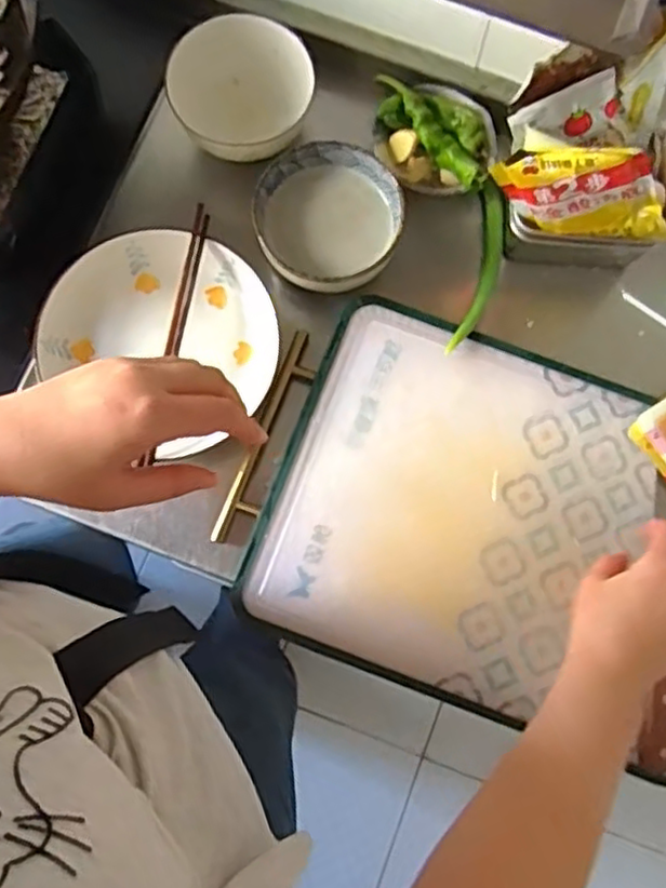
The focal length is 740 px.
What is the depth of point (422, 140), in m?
0.641
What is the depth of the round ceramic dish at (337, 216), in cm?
63.9
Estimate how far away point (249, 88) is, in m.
0.618
